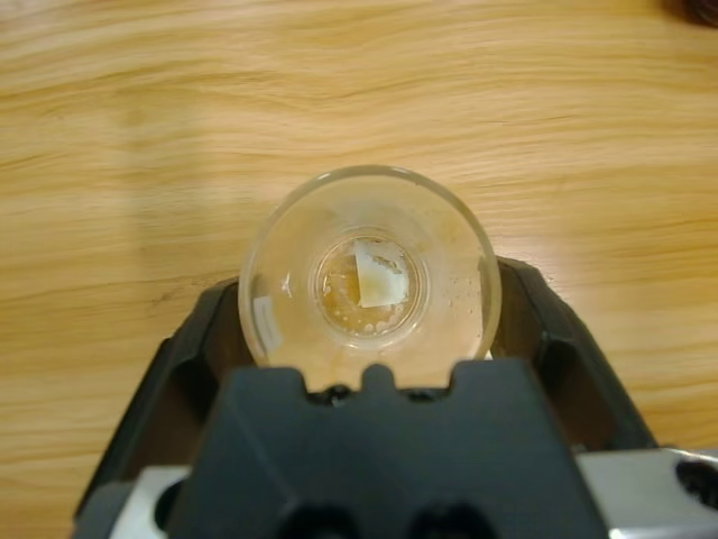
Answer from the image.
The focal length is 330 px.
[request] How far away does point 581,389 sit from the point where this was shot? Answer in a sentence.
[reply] Relative to the camera, point 581,389 sits at a depth of 7.7 centimeters.
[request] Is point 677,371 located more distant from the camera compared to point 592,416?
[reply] yes
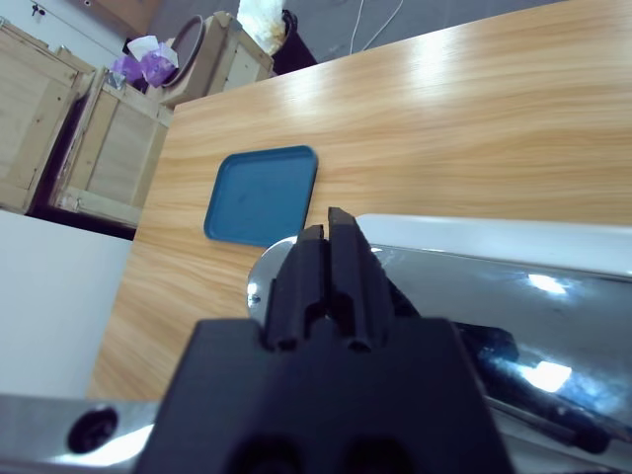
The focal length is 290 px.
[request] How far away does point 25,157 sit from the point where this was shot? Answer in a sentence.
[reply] Relative to the camera, point 25,157 sits at a depth of 100.5 centimeters.
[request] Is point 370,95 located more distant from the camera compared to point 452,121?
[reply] yes
